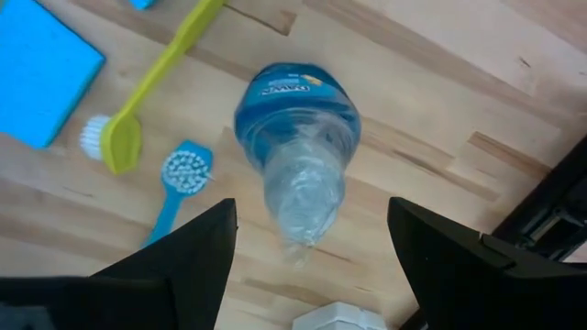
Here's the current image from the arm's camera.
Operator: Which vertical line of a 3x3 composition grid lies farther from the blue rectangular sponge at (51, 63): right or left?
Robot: right
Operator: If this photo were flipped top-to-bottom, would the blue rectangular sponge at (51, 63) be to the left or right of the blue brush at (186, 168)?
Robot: left
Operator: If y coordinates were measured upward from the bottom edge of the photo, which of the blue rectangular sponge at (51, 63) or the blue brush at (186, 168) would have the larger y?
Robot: the blue rectangular sponge
